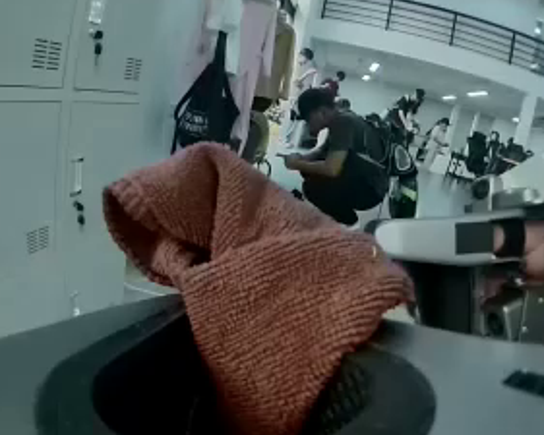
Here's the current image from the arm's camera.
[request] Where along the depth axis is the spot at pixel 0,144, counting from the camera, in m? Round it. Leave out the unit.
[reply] 0.41
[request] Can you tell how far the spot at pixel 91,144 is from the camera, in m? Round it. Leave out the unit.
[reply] 0.66
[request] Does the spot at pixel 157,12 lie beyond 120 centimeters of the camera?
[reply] No.
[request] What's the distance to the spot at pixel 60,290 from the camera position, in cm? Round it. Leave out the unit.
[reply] 72
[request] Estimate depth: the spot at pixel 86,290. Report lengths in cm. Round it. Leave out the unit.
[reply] 83
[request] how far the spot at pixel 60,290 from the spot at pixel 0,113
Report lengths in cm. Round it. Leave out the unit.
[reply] 54
